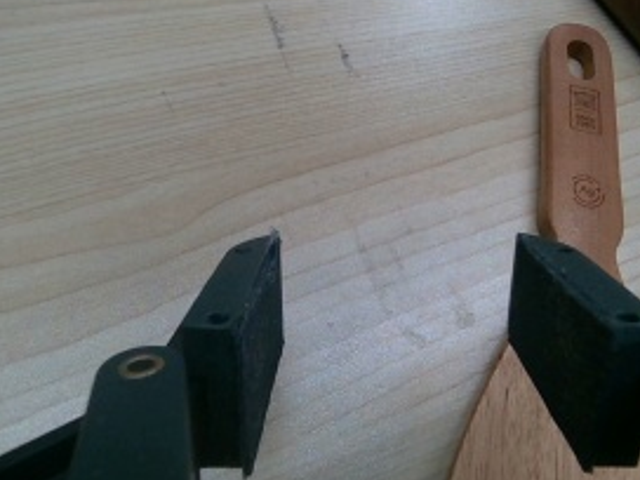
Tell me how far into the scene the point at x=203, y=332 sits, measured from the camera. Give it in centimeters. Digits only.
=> 7.2
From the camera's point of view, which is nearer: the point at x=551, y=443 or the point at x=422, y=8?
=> point at x=551, y=443
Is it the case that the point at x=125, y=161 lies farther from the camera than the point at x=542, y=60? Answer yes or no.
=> No.
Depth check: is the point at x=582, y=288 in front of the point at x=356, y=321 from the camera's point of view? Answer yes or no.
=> Yes.
